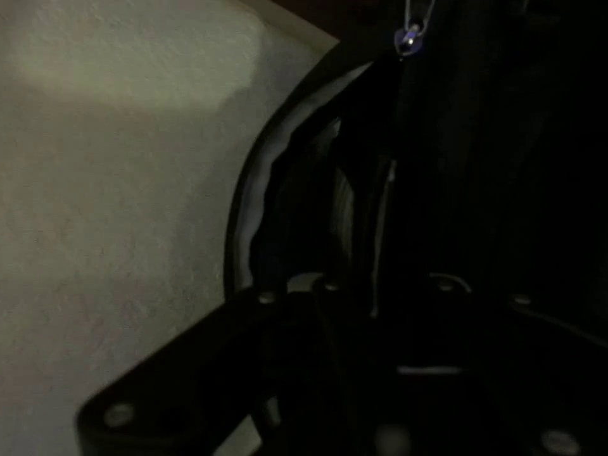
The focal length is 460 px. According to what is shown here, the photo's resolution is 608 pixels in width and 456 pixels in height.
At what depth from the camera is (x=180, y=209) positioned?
0.873 feet

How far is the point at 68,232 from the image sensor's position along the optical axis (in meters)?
0.226

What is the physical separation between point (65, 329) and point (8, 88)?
162mm

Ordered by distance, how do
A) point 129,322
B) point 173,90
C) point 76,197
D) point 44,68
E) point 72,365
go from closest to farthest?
point 72,365
point 129,322
point 76,197
point 44,68
point 173,90

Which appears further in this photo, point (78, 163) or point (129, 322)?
point (78, 163)

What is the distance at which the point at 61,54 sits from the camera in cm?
30.7

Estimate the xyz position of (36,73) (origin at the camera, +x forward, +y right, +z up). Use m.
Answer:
(0.286, -0.170, 0.098)

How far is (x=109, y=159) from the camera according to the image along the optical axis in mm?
266

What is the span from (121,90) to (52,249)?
138 mm

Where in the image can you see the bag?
[517,146]

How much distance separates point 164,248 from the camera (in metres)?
0.245

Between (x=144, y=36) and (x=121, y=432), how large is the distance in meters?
0.349

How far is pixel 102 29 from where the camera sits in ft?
1.124

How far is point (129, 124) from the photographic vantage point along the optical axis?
292 millimetres

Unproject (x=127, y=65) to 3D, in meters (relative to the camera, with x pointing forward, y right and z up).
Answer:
(0.328, -0.127, 0.117)

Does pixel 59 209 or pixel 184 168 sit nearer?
pixel 59 209

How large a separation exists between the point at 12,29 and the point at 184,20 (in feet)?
0.454

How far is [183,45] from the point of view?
14.70 inches
